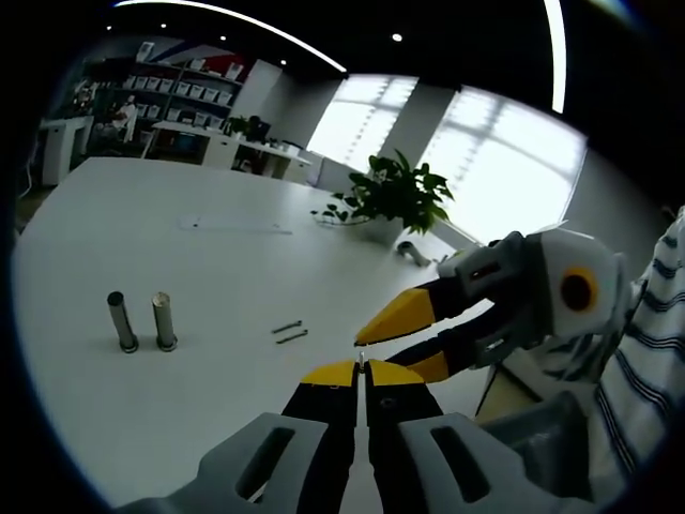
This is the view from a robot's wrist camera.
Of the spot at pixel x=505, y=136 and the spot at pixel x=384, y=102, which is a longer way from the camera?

spot at pixel x=384, y=102

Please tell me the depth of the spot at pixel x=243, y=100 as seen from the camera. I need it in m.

3.43

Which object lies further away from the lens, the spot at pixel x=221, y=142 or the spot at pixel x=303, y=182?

spot at pixel x=303, y=182

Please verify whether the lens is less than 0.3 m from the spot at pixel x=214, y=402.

yes

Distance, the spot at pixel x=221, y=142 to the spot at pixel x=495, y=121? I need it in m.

3.20

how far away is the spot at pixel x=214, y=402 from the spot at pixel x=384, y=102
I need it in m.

3.77

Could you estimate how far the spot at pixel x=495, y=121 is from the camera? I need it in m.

1.90

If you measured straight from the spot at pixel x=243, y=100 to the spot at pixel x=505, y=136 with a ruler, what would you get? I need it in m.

4.81

